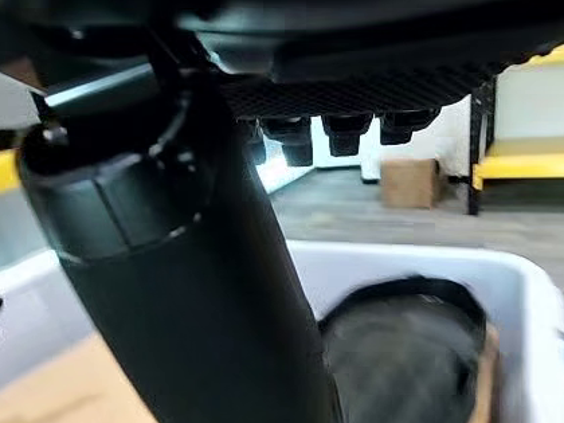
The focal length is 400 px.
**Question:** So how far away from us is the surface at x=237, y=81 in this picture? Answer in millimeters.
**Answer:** The camera is 64 mm from the surface at x=237, y=81.

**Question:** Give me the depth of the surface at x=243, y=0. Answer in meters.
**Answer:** It's roughly 0.048 m from the lens.

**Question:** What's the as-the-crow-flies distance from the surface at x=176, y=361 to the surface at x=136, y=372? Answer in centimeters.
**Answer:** ~0.8 cm

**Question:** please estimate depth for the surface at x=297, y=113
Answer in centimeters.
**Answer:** That's 7.8 cm.

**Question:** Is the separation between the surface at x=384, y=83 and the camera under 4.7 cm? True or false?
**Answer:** False.

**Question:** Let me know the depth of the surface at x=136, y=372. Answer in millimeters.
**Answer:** Looks like 65 mm.

